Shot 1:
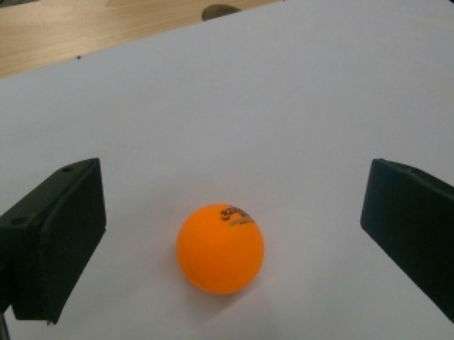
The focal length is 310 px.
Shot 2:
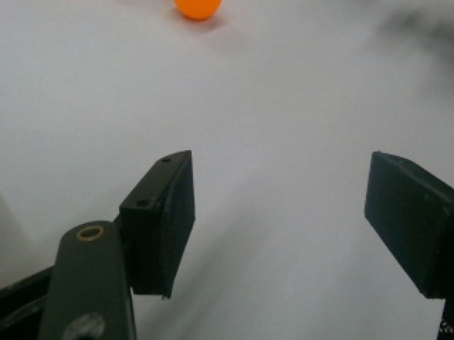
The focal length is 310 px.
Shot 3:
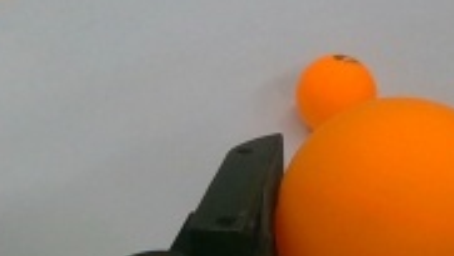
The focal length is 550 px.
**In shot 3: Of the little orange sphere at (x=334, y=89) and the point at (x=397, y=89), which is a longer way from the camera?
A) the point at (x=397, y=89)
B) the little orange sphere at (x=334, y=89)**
A

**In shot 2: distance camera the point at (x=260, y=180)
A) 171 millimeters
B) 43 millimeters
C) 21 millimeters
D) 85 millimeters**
A

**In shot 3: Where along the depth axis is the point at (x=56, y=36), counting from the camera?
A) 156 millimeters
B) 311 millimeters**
B

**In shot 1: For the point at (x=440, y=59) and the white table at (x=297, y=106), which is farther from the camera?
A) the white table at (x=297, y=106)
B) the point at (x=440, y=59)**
B

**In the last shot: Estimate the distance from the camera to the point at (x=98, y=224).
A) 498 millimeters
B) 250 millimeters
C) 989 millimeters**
B

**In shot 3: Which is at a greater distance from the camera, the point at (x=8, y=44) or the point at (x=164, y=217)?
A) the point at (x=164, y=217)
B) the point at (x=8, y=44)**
B

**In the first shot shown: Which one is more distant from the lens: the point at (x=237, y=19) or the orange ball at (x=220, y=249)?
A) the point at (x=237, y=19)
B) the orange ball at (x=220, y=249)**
A

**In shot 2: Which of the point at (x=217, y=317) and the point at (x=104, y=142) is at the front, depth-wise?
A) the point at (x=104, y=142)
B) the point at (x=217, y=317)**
B

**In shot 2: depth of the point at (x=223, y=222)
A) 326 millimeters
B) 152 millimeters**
B

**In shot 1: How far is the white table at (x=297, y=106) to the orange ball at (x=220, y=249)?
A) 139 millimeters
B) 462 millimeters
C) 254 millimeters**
A

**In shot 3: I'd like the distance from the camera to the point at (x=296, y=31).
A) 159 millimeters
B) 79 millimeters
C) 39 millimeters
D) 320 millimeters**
D

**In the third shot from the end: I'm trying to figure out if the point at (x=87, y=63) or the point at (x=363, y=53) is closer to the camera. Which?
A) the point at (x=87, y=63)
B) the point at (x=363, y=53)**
A

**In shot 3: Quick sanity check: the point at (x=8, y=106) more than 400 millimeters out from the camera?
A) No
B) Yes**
A

